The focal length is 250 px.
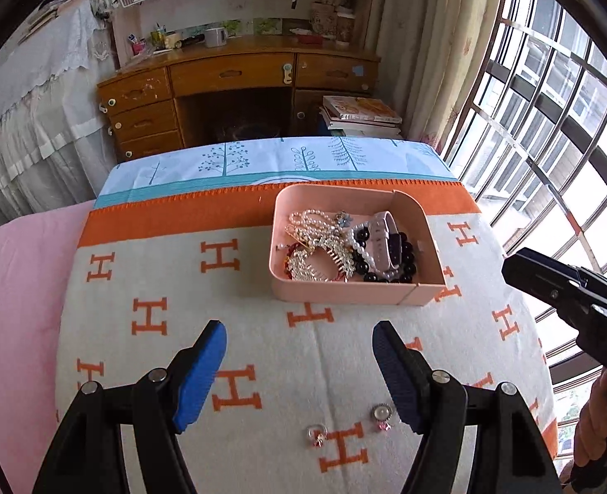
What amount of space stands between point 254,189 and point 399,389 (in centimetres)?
31.4

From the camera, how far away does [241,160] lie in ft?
1.27

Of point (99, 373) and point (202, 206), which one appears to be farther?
point (202, 206)

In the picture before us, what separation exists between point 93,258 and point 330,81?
0.99 meters

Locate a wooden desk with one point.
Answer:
[236, 91]

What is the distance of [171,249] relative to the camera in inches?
11.02

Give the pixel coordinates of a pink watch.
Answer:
(385, 244)

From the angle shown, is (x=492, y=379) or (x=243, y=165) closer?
(x=492, y=379)

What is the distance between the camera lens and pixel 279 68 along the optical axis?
0.80 meters

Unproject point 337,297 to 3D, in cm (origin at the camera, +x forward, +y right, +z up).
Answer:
(24.4, 3.4, -4.9)

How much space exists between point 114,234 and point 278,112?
1199mm

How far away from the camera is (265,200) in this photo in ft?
1.09

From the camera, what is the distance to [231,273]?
0.27 metres

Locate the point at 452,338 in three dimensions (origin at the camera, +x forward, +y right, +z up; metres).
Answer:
(0.239, 0.170, -0.101)

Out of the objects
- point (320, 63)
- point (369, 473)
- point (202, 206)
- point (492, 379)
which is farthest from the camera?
point (320, 63)

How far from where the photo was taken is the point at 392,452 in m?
0.17

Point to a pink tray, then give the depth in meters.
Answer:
(426,228), 0.268 meters

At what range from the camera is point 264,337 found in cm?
23.1

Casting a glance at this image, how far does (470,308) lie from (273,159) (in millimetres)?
360

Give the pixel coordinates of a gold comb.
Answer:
(318, 261)

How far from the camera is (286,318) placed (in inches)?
9.61

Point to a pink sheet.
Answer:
[13,286]

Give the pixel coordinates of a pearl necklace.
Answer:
[310, 222]
